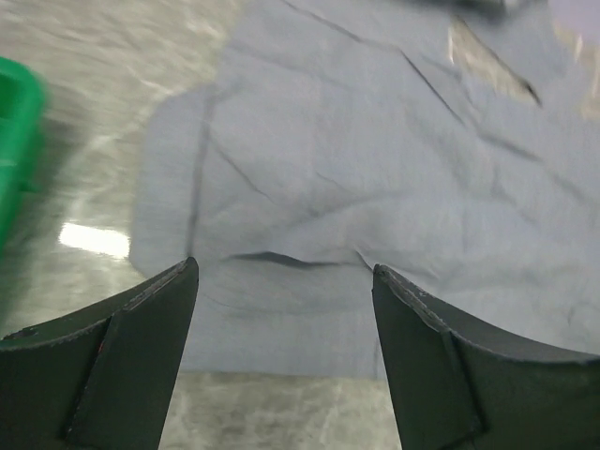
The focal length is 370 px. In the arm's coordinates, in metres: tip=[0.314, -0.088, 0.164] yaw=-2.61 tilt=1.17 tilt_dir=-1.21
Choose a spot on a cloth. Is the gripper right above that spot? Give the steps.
Cloth: at (376, 160)
Spot straight below the gripper: (225, 294)
Offset right in the image ≈ 0.137 m
Offset up in the image ≈ 0.132 m
Image right, in the arm's axes = (cos(yaw), sin(yaw)) = (cos(-2.61), sin(-2.61)) = (-0.862, -0.507)
Image up, in the arm's axes = (-sin(yaw), cos(yaw)) = (0.507, -0.862)
Move = offset right × image right + offset up × image up = 0.137 × (-0.862, -0.507) + 0.132 × (0.507, -0.862) = (-0.051, -0.183) m
Goal = tip + move = (0.314, -0.088) + (-0.051, -0.183) = (0.263, -0.271) m
Length of the move = √((-0.051)² + (-0.183)²) = 0.190 m
Lined up (within 0.02 m)? 0.190 ≥ 0.02, so no
